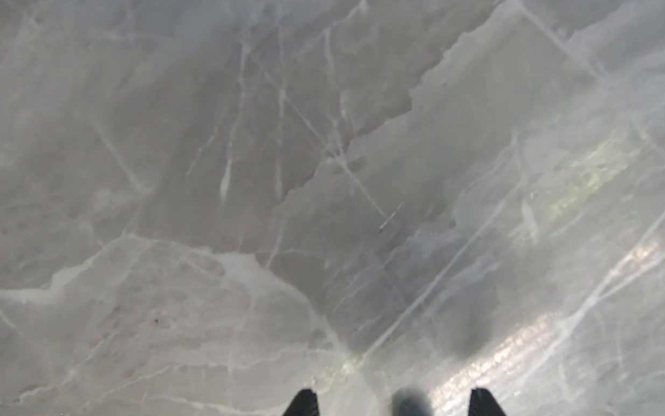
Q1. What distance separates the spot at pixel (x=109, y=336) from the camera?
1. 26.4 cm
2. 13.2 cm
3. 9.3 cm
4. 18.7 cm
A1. 2.

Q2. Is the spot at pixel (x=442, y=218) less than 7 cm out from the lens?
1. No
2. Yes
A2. 1.

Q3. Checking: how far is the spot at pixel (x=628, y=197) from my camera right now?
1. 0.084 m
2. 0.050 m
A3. 1.

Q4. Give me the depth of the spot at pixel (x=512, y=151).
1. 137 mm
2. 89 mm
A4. 2.

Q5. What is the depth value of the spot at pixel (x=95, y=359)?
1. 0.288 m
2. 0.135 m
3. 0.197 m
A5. 2.

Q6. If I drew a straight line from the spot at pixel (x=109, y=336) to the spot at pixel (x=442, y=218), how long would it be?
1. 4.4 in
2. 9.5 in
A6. 1.

